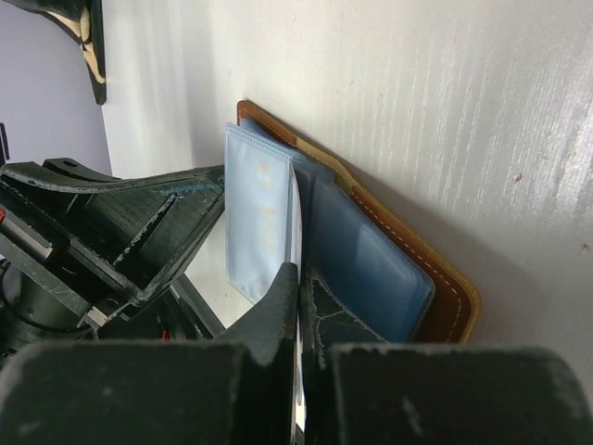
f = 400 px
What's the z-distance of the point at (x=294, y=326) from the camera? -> About 87 millimeters
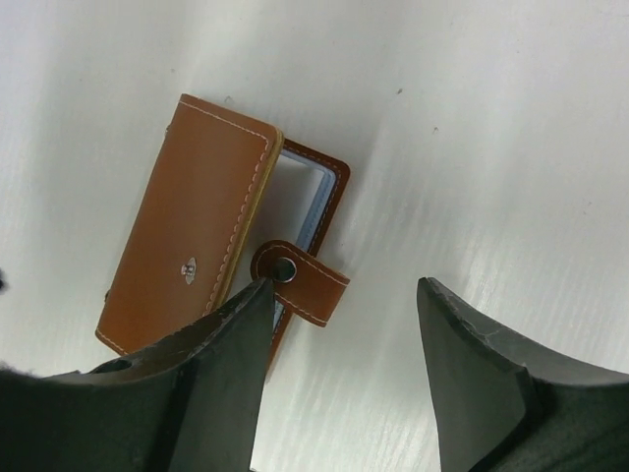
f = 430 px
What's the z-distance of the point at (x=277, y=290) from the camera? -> About 164 millimeters
